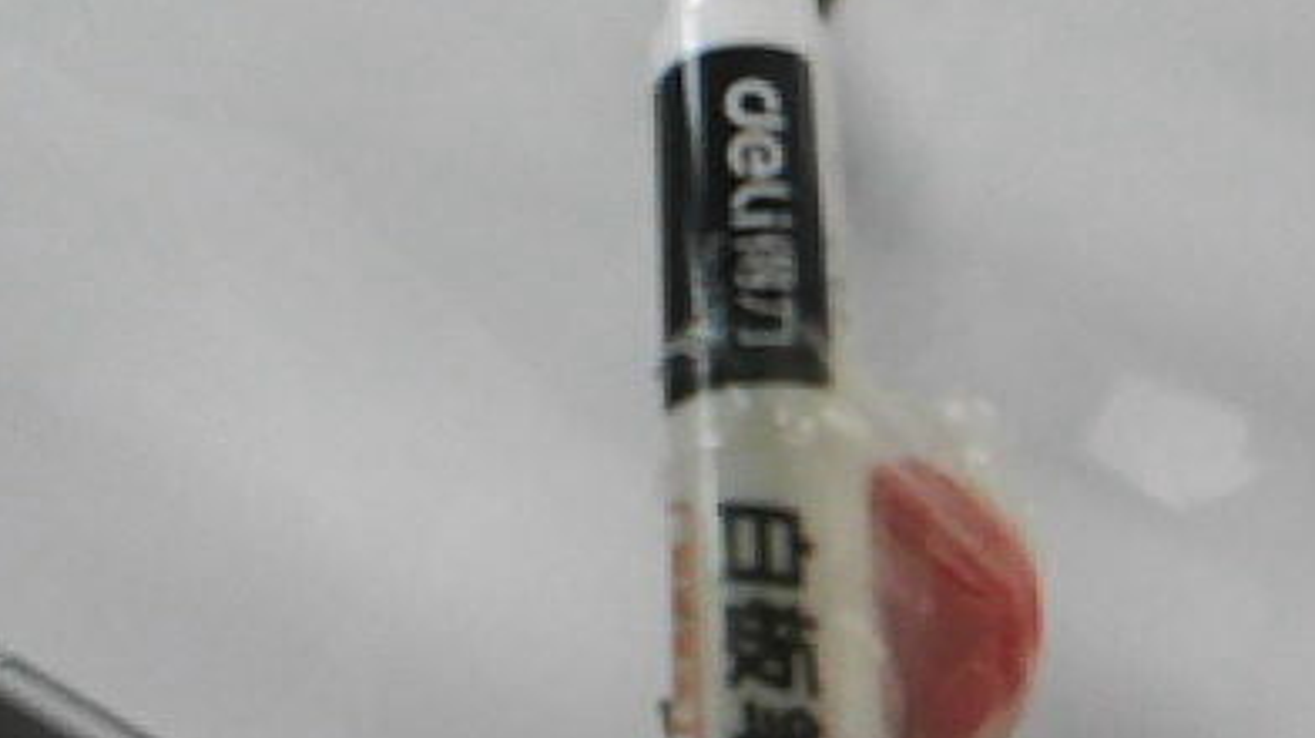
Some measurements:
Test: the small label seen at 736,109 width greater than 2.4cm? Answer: No.
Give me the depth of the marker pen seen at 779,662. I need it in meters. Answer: Approx. 0.112m.
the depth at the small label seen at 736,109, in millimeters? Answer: Approx. 123mm.
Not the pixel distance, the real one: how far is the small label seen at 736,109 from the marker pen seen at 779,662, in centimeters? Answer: Approx. 4.2cm.
